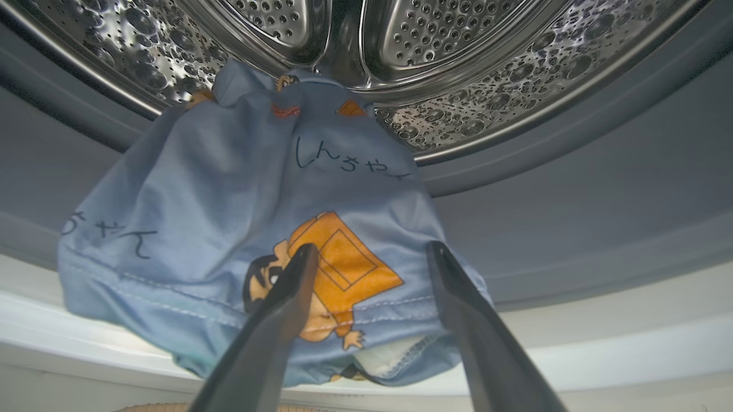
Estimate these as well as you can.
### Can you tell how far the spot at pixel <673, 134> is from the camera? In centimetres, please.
12.8 cm.

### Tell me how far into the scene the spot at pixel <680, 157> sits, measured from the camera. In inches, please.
4.8 in.

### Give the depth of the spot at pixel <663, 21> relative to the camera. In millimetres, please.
143 mm.

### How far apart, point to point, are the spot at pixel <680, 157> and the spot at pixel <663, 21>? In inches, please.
3.3 in.

